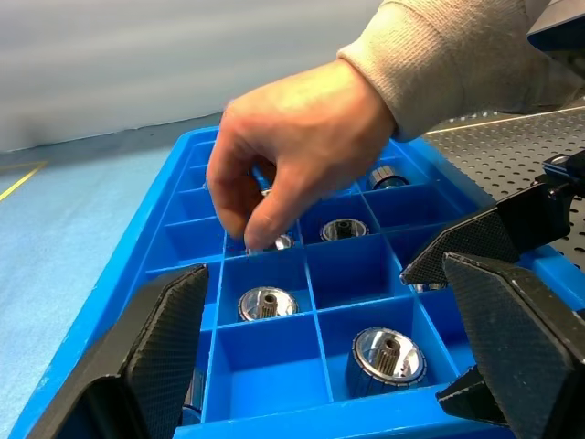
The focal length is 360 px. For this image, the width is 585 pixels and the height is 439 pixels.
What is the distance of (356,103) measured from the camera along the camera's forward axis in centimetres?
17.2

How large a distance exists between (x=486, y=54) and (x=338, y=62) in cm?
6.8

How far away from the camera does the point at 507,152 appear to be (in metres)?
0.402

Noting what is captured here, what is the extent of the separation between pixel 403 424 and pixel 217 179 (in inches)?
6.09

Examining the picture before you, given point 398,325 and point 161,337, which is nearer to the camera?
point 161,337

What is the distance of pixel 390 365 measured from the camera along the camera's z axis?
16.0cm

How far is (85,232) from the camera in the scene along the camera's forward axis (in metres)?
0.349

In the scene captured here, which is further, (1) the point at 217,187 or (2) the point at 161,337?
(1) the point at 217,187

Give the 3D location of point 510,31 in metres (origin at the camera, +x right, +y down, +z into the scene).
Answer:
(0.094, -0.083, 0.154)

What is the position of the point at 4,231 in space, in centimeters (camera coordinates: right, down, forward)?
(-29.9, 0.9, 36.4)

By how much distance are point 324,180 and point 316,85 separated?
4.7 cm

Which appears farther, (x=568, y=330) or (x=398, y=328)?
(x=398, y=328)

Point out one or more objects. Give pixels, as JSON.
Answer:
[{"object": "roller", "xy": [285, 242]}]

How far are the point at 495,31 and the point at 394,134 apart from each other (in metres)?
0.062

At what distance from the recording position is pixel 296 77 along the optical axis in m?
0.186

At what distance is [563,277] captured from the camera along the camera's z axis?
15.2cm

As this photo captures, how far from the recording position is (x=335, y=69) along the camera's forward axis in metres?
0.178

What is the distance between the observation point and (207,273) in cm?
9.9
